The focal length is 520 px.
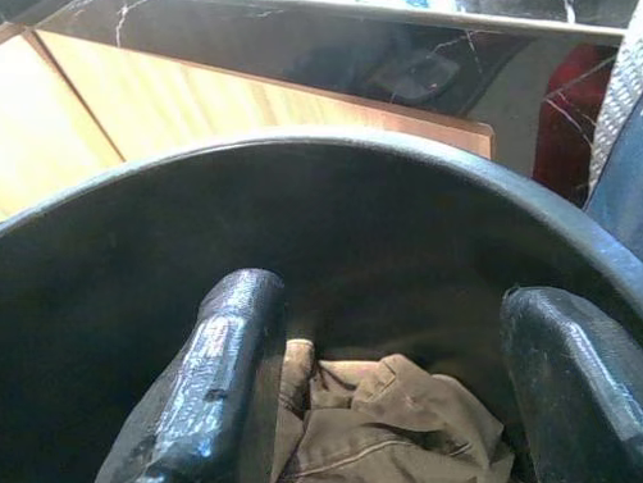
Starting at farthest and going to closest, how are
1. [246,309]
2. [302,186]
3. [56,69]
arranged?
[56,69] > [302,186] > [246,309]

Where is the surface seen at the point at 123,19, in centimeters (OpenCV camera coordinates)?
(-28.7, -32.2, 77.6)

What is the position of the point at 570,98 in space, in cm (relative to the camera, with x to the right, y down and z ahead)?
(16.8, -9.7, 34.4)

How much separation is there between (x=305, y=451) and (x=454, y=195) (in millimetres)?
149

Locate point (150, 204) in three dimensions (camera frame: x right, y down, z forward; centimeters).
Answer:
(-6.8, -1.5, 21.1)

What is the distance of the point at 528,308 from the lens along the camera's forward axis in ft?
0.309

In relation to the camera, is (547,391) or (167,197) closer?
(547,391)

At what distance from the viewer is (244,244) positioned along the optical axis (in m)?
0.225

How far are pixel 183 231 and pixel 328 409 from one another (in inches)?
4.25

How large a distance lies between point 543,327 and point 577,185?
35.6 centimetres

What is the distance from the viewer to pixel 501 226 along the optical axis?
149mm

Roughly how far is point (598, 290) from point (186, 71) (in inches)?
29.38

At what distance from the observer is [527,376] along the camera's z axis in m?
0.095

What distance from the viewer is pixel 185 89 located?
2.634ft

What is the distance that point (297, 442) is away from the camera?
0.247 meters

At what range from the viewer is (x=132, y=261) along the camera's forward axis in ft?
0.741

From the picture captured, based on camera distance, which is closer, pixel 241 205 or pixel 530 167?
pixel 241 205

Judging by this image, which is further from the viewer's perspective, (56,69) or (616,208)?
(56,69)

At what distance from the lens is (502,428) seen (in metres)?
0.226

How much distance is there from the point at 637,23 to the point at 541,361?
10.51 inches

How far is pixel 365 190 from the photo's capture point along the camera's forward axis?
184 mm

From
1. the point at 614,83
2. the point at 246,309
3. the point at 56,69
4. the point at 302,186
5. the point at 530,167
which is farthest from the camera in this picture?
the point at 56,69

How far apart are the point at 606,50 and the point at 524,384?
0.966 ft
